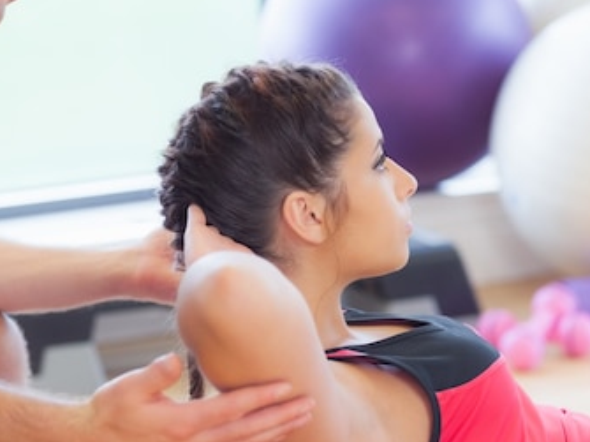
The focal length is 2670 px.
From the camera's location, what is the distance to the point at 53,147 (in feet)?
27.5

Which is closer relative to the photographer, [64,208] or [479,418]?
[479,418]

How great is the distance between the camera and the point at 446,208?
22.8 feet

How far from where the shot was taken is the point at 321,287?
289 cm

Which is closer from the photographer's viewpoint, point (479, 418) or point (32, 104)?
point (479, 418)

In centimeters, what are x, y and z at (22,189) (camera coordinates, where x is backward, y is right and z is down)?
(-778, -80, -9)

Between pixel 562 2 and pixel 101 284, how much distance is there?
128 inches

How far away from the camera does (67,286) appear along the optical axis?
3.69 metres

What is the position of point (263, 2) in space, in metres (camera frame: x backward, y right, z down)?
(-7.65, -0.09, -0.63)

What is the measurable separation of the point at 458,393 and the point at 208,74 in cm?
580

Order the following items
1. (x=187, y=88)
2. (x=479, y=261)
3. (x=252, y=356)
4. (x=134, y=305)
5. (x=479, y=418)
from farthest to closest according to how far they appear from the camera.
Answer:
(x=187, y=88), (x=479, y=261), (x=134, y=305), (x=479, y=418), (x=252, y=356)

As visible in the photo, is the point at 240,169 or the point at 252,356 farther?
the point at 240,169

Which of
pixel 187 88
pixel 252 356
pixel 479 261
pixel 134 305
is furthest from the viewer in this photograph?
pixel 187 88

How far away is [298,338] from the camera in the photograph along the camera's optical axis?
7.84ft

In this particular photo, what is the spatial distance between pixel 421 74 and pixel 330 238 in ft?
11.0

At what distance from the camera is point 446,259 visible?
6199 millimetres

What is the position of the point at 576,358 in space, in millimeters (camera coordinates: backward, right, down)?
(-5925, 624, 304)

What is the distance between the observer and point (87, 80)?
8.62 metres

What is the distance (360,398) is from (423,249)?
3.57 metres

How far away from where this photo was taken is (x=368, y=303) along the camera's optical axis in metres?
6.27

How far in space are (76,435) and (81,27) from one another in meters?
6.18

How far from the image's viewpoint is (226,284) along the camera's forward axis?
2.29 metres

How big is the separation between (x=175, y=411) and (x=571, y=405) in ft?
9.98
